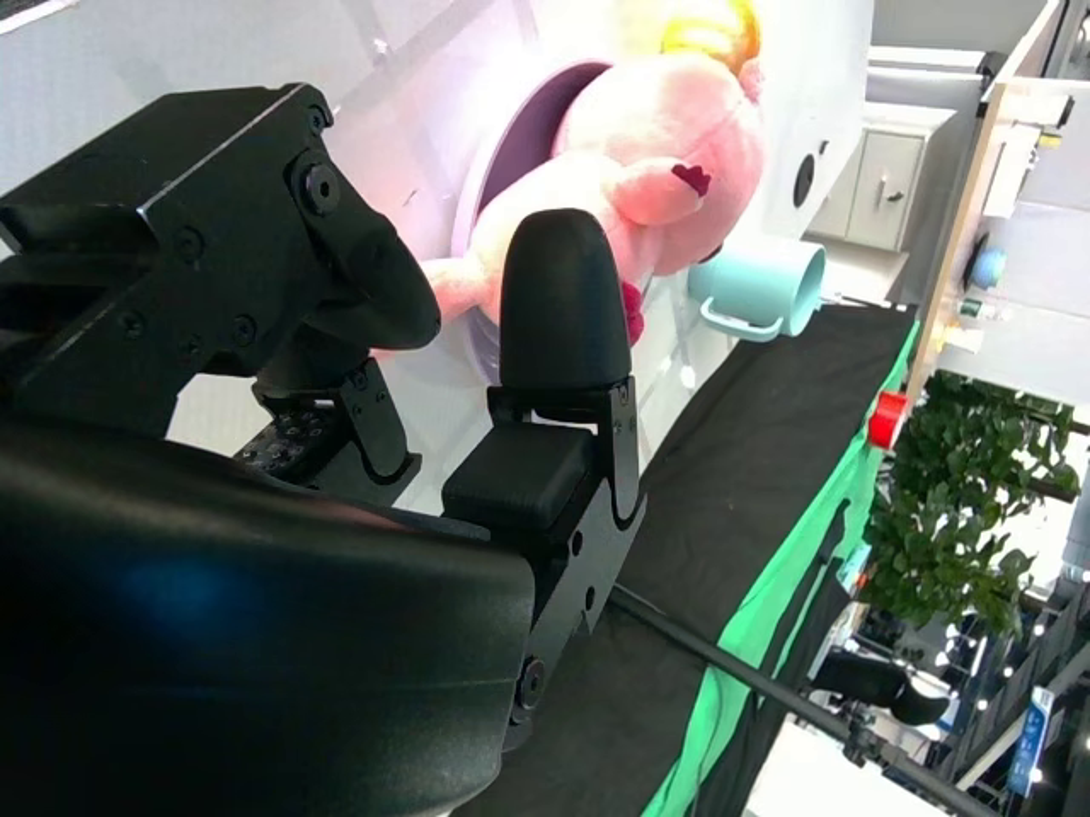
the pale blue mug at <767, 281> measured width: 11 cm.
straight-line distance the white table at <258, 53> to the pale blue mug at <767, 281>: 40 cm.
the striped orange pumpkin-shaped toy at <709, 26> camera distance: 40 cm.
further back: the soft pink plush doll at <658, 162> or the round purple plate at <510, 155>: The round purple plate.
